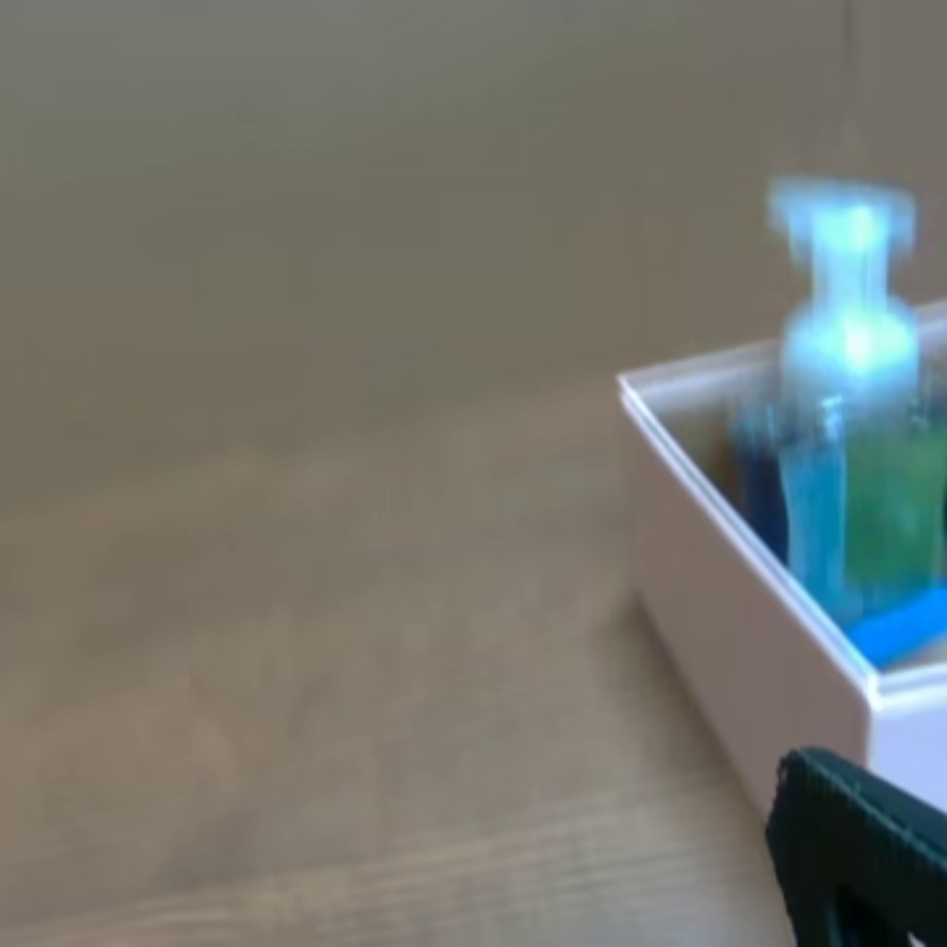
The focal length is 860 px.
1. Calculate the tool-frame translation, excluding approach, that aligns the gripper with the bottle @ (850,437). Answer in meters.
right by 0.167, then down by 0.043
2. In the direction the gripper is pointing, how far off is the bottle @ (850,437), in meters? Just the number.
0.195
